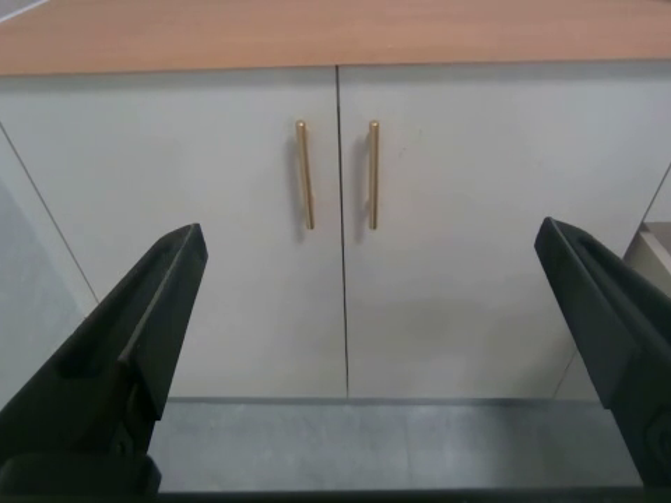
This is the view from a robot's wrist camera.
Tell me if the spot at (304,386) is farther away than the spot at (399,141).
Answer:
Yes.
As seen in the photo, which lies farther from the camera: the white cabinet doors at pixel (481,225) or the spot at (11,71)?
Answer:
The white cabinet doors at pixel (481,225).
Estimate the distance from the camera to the spot at (404,20).
Answer:
54.1 centimetres.
What depth does the camera see the spot at (13,282) at?
Answer:
57.3 centimetres.
